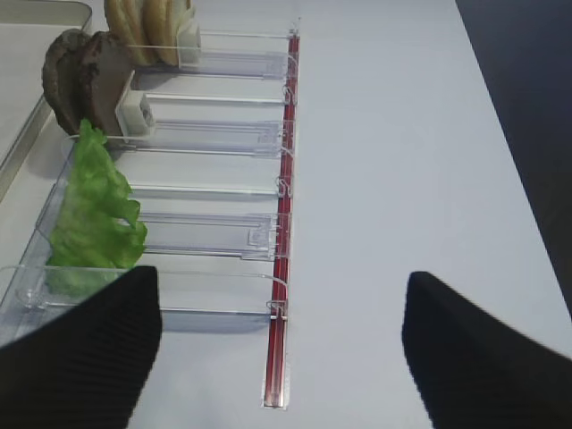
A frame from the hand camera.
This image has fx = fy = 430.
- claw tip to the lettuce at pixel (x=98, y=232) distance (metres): 0.197
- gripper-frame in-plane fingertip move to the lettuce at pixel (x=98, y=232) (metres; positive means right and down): -0.119, 0.053
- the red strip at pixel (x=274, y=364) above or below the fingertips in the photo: below
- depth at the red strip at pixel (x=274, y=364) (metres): 0.284
